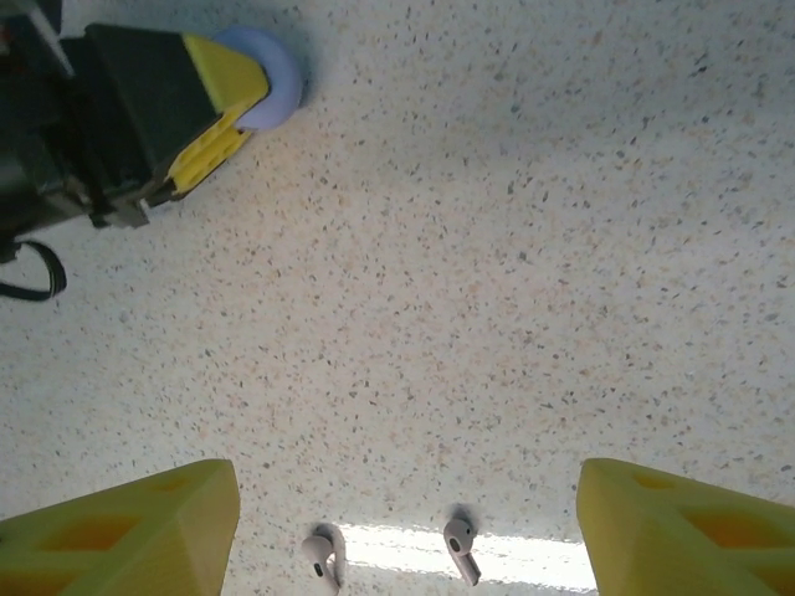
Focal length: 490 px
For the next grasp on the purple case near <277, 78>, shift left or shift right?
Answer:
Left
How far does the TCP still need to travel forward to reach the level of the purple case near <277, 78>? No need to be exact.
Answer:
7 inches
